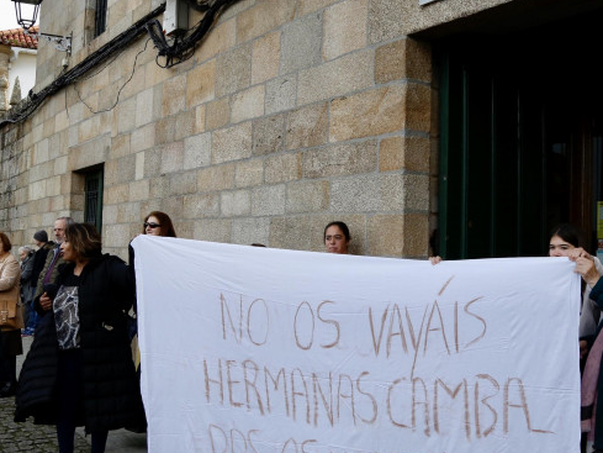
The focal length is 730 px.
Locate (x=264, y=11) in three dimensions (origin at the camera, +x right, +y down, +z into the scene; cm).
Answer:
(-30, -174, 594)

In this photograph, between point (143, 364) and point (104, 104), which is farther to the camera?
point (104, 104)

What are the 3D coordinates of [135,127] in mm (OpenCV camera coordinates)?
(-1831, -1095, 8252)

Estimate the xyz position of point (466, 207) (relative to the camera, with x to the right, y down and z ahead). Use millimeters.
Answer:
(1011, -113, 4426)

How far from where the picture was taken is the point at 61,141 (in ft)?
36.3

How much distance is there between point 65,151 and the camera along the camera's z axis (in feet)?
35.4

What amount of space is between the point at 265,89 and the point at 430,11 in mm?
1896

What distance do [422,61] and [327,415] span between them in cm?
224

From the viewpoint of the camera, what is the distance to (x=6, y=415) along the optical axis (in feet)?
19.8

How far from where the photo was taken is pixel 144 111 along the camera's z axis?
316 inches

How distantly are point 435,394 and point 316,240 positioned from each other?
2137mm

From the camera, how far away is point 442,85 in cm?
451

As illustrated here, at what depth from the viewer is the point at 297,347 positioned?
364 centimetres

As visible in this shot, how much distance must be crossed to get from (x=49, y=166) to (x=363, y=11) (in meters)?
8.10

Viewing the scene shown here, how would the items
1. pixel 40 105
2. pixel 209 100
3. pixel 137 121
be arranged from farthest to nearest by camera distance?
1. pixel 40 105
2. pixel 137 121
3. pixel 209 100

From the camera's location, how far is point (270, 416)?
3673mm

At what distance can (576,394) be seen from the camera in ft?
9.38

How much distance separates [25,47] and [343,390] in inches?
876

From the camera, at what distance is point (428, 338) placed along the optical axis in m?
3.24

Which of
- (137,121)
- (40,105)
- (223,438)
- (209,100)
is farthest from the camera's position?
(40,105)

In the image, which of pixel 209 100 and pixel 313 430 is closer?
pixel 313 430

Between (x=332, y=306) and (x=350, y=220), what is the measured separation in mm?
1340

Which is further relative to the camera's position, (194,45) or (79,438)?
(194,45)
